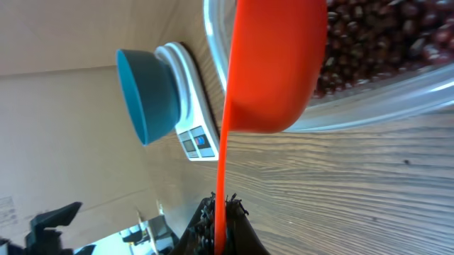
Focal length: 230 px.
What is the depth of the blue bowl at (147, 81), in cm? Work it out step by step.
Actual size ~ 13.8 cm
Edges: (138, 50), (163, 136)
Size in the image = sqrt((163 - 138)**2 + (136 - 50)**2) = 90 px
Depth = focal length * actual size / size in the image = 230 * 13.8 / 90 = 35.3 cm
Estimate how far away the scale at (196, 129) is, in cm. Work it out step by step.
Actual size ~ 21.3 cm
Edges: (167, 43), (206, 160)
Size in the image = sqrt((206 - 167)**2 + (160 - 43)**2) = 123 px
Depth = focal length * actual size / size in the image = 230 * 21.3 / 123 = 39.8 cm
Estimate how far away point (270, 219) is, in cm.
30.6
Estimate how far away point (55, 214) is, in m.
0.449
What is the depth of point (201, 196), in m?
0.540
